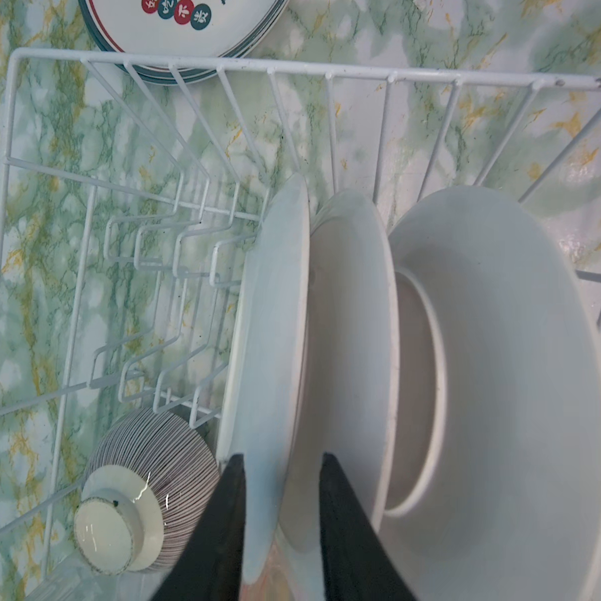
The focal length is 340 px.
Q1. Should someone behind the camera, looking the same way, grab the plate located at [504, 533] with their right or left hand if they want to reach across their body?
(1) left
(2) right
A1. 1

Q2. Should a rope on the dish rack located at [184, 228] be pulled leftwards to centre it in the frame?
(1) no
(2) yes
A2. 1

